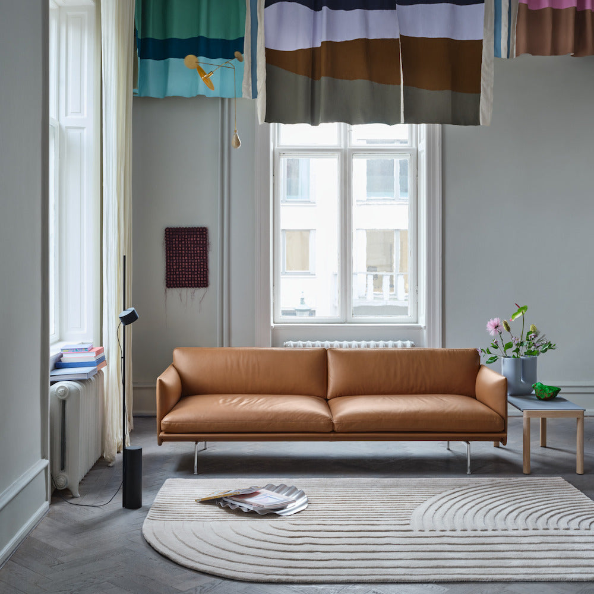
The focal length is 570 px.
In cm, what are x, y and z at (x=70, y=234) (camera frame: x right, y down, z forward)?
(-152, -42, 384)

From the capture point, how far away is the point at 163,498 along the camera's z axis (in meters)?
3.03

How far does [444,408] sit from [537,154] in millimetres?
2724

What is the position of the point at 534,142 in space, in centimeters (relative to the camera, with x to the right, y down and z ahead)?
(207, -134, 499)

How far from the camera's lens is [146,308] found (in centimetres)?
493

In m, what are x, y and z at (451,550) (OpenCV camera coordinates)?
(0.66, 1.09, 2.45)

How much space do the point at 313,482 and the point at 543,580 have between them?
136 cm

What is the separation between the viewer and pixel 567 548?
2.48 metres

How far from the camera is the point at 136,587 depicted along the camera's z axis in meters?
2.18

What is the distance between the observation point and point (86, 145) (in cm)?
386

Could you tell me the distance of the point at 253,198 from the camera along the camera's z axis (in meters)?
4.93

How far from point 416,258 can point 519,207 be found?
3.21 feet

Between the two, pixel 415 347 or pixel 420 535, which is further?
pixel 415 347

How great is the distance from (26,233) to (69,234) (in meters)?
1.20

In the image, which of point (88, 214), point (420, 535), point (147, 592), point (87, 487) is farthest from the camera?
point (88, 214)

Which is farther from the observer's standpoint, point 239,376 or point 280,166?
point 280,166

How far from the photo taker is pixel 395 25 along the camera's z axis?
4.52m

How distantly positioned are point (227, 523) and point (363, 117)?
320cm

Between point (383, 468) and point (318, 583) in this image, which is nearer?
point (318, 583)

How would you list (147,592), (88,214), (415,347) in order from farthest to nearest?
(415,347) → (88,214) → (147,592)

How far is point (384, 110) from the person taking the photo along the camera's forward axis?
14.9 ft

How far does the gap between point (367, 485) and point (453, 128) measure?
3.20 metres

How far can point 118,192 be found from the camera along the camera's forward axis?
384 centimetres
